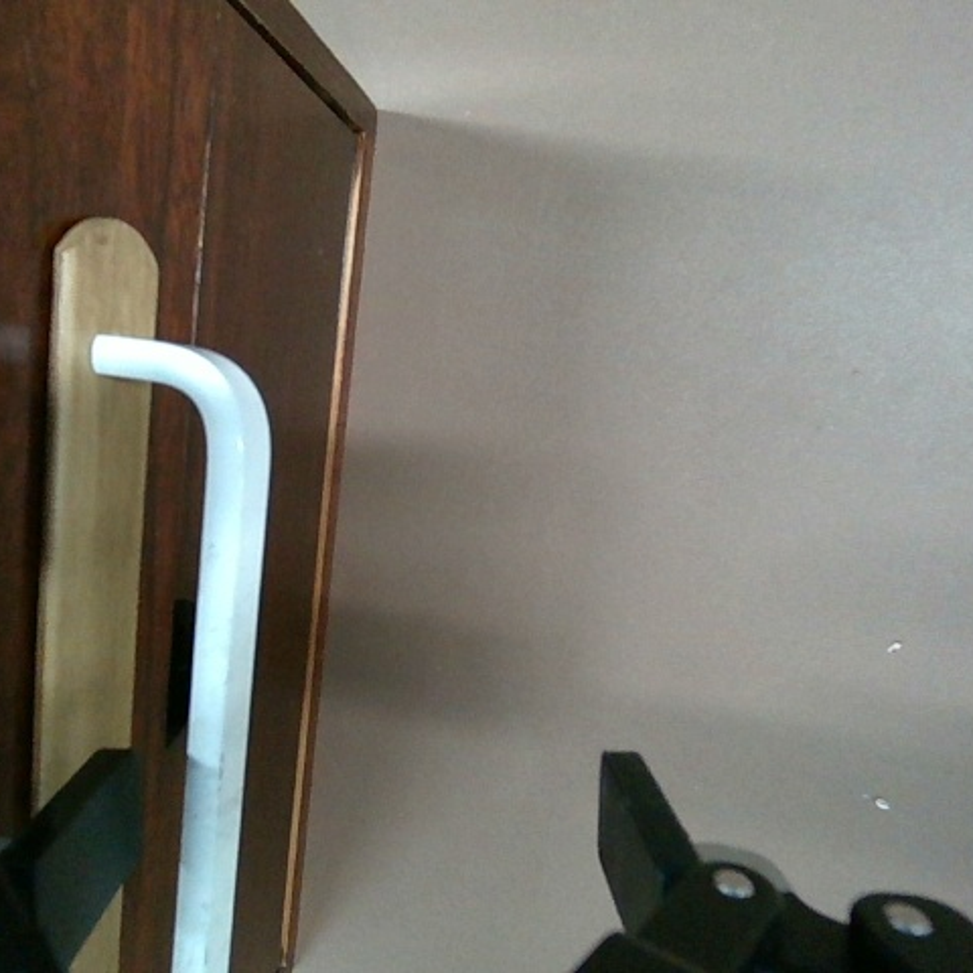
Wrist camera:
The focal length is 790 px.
For pointing straight at the drawer at column 67, row 406, is the needed shift up or down in the camera frame?
=> up
Would you say the drawer at column 67, row 406 is left or right of the gripper?
=> left
